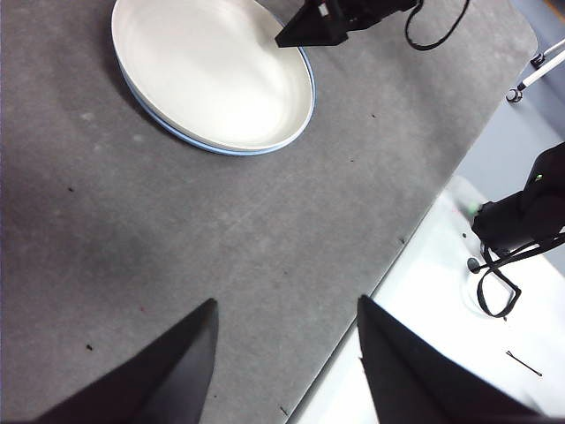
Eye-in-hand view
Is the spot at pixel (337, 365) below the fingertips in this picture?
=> Yes.
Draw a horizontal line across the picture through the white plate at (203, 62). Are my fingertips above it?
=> No.
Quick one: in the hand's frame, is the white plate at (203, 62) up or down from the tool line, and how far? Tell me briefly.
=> It's 7.1 centimetres up.
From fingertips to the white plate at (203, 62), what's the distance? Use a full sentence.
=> The gap from the gripper tips to the white plate at (203, 62) is around 35.3 centimetres.
